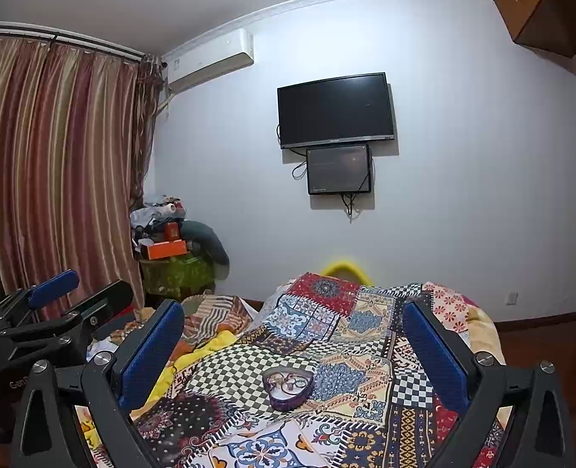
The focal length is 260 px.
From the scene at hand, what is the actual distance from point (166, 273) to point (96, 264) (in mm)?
588

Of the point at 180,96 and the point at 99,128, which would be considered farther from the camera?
the point at 180,96

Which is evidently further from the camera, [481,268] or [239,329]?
[481,268]

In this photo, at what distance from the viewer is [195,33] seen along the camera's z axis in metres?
1.725

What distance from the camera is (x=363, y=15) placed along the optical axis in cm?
130.4

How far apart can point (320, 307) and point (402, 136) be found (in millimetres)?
1157

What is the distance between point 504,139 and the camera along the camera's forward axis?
44.24 inches

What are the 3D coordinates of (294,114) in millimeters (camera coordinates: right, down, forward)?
(42, -771, 1563)

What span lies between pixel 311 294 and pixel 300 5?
80.89 inches

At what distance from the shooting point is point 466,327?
0.636 meters

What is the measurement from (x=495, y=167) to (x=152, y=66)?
291.8 centimetres

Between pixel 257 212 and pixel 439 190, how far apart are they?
123.3 cm

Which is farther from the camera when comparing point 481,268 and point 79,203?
point 79,203

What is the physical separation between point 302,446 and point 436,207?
4.870 feet

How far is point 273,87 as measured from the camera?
1659 millimetres

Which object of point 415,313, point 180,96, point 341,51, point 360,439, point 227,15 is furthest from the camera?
point 180,96

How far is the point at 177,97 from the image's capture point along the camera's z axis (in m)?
2.020

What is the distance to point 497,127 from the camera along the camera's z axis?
112.9 centimetres

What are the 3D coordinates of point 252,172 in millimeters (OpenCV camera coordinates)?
(-254, -440, 1823)

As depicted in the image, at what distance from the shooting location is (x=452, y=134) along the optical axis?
126.9cm

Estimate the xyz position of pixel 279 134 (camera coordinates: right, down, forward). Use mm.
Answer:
(-54, -649, 1625)

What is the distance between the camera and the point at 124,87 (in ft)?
5.696

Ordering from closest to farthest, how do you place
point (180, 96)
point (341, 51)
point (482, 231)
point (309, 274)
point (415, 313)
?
point (415, 313), point (309, 274), point (482, 231), point (341, 51), point (180, 96)
